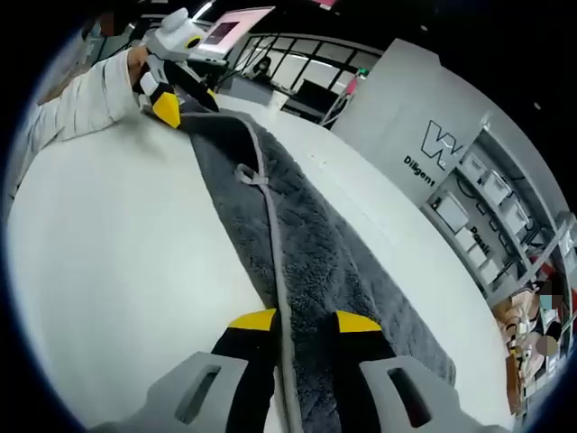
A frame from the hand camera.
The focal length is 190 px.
State how much farther from the camera the surface at (393,166) is than the surface at (287,126). Report lengths in centimeters. A rough figure will do.
Answer:
About 172 centimetres.
Quick one: the surface at (170,313) nearer the lens than the surface at (297,141)?
Answer:
Yes.
does the camera sit more than 84 centimetres from the surface at (368,185)
Answer:
No.
Where along the depth axis is the surface at (194,137), counting from the camera in centimeters? A rough figure will do.
Answer:
About 24 centimetres.
From the camera, how far is the surface at (388,195) in centimeters? A rough figure will do.
Answer:
About 59 centimetres.
How long would a straight line from the surface at (194,137) to the surface at (287,126) be in centimeters? A rough figure will do.
Answer:
About 42 centimetres.
